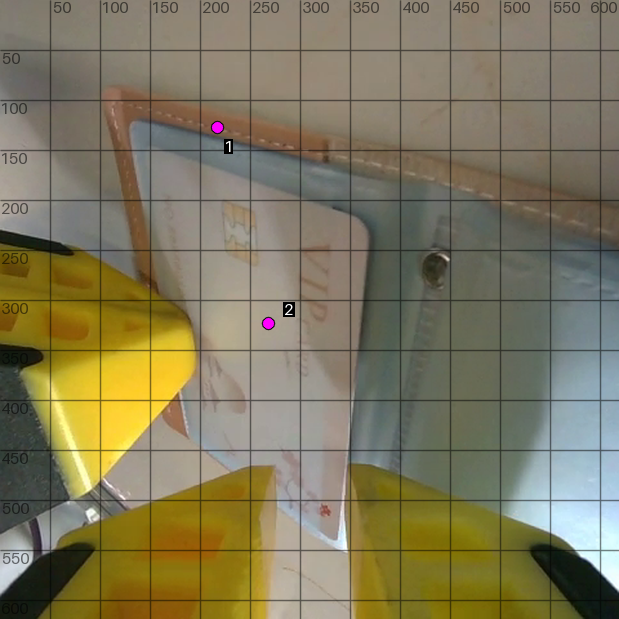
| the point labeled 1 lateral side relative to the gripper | left |
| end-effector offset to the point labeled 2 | left 9 millimetres / up 23 millimetres / forward 22 millimetres |
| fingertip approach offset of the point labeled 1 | 31 millimetres |
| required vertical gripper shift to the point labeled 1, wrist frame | up 60 millimetres |
